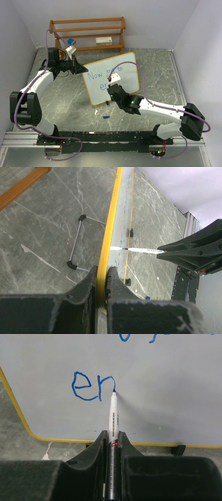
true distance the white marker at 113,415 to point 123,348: 72 mm.
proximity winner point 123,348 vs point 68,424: Point 123,348.
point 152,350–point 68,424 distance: 158 mm.
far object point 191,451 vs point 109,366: Point 191,451.
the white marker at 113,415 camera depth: 151 mm.
